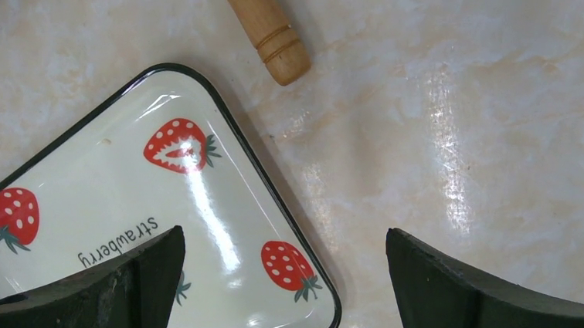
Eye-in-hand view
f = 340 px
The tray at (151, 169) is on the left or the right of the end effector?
Left
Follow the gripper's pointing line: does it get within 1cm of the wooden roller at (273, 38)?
No
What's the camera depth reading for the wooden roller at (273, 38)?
21.4cm
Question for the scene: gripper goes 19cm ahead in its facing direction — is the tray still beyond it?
No
